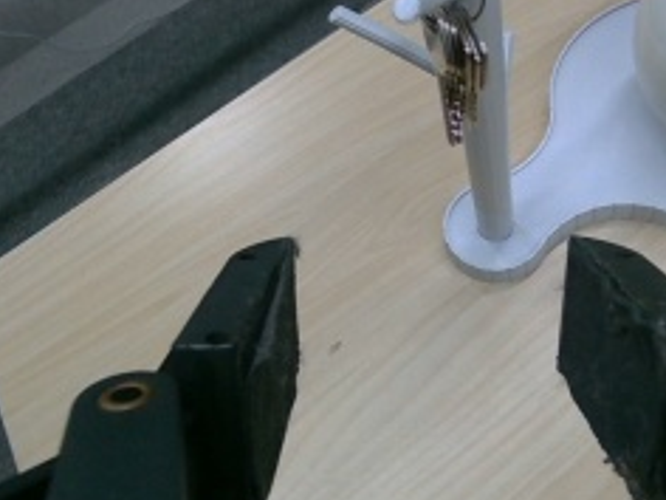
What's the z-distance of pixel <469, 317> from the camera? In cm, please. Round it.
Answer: 34 cm
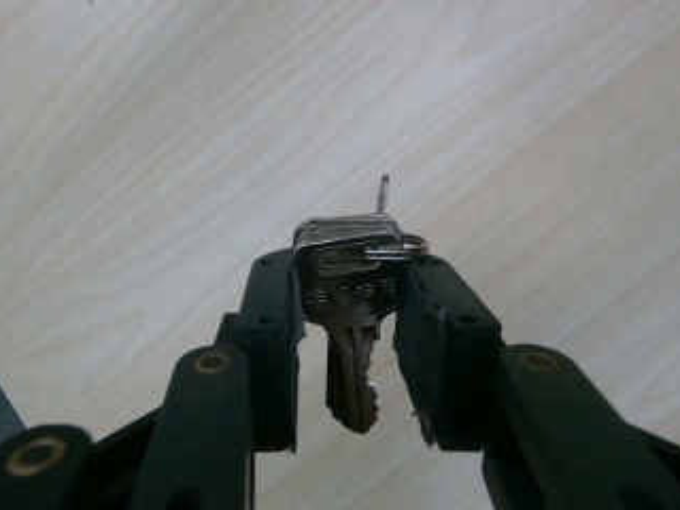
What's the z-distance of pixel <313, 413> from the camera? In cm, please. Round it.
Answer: 22 cm
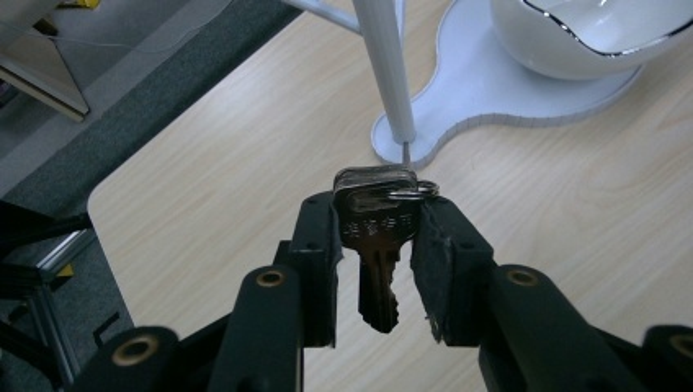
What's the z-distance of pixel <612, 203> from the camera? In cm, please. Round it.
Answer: 26 cm
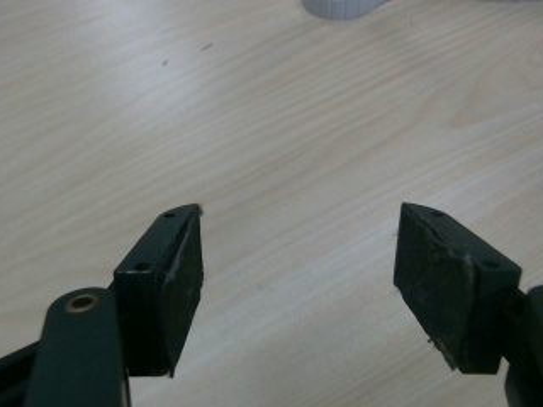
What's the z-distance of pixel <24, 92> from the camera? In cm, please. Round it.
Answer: 27 cm
